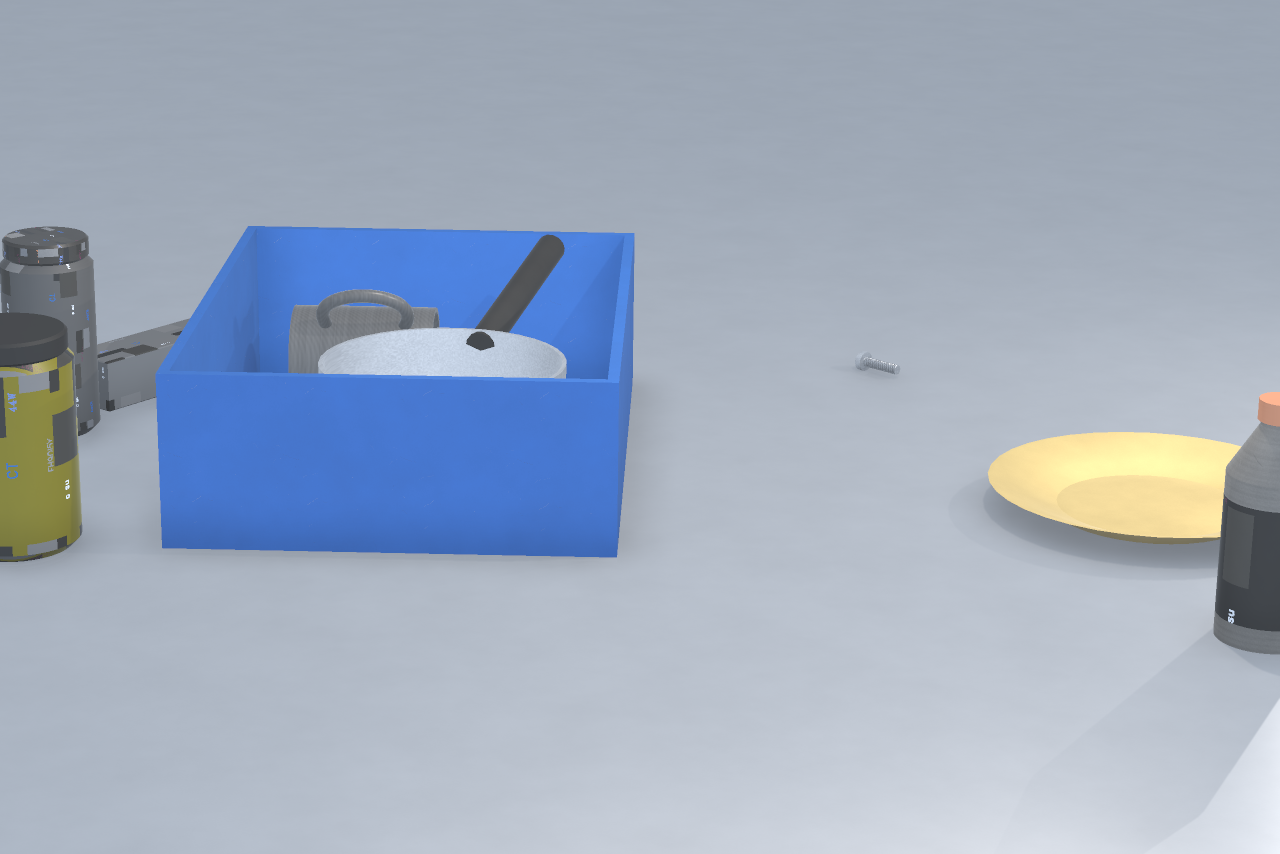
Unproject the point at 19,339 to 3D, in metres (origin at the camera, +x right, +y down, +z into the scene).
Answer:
(-0.396, -0.056, 1.884)

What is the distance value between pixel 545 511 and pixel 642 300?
0.65m

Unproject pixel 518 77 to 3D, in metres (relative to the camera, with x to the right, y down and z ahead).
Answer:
(-0.144, -0.414, 3.500)

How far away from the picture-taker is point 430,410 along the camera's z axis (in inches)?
75.29

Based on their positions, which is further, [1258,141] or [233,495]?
[1258,141]

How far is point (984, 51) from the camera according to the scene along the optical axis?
3.70m

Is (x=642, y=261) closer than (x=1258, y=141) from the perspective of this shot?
Yes

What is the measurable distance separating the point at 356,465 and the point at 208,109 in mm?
1456

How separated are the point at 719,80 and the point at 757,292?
962 millimetres

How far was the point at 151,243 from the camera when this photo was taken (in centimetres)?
271.9

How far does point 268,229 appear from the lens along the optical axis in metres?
2.28

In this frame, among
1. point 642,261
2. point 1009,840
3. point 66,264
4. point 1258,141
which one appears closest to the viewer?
point 1009,840

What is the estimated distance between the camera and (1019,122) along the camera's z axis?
329.0 centimetres

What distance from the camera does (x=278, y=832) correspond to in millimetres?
1540

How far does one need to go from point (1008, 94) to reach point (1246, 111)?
10.79 inches

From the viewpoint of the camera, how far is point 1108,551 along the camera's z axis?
1.96 meters

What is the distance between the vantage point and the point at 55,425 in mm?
1901
